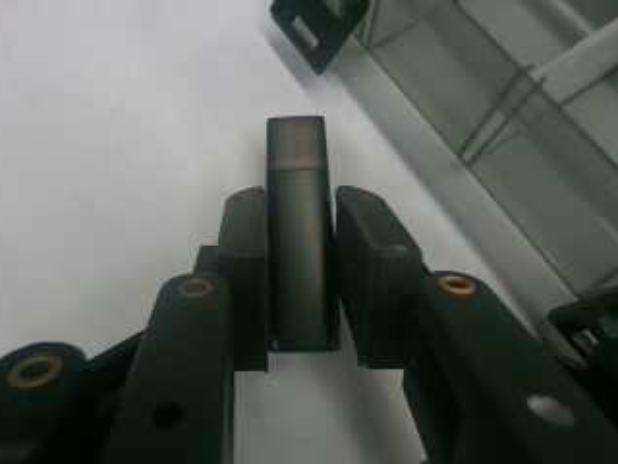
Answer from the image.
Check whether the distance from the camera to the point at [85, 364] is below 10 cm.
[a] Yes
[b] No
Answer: [a] Yes
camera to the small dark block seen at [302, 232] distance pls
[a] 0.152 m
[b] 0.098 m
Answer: [b] 0.098 m
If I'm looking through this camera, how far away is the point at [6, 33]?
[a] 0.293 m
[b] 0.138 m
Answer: [b] 0.138 m
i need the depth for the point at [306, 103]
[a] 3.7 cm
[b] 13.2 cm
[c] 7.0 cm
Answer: [b] 13.2 cm
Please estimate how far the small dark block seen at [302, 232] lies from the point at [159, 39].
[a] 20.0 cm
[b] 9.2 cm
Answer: [b] 9.2 cm
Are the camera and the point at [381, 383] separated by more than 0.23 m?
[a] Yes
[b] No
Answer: [b] No
